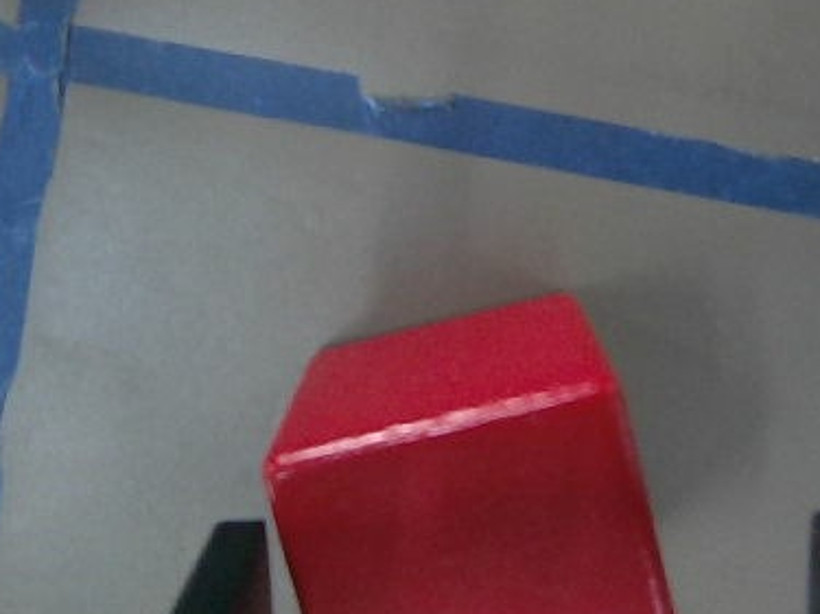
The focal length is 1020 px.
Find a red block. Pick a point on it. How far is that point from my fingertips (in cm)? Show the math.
Where the fingertips would meet: at (534, 549), depth ≈ 16.0 cm
Red block: at (462, 505), depth ≈ 13.5 cm
Ahead = object depth − fingertip depth = 13.5 − 16.0 = -2.5 cm
Right of the fingertips ≈ -1.1 cm
Down from the fingertips ≈ -1.5 cm
Distance = √(ahead² + right² + down²) = √((-2.5)² + (-1.1)² + (-1.5)²) = 3.1 cm
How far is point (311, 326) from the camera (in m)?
0.180
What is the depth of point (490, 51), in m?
0.174
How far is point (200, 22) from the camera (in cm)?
17.3
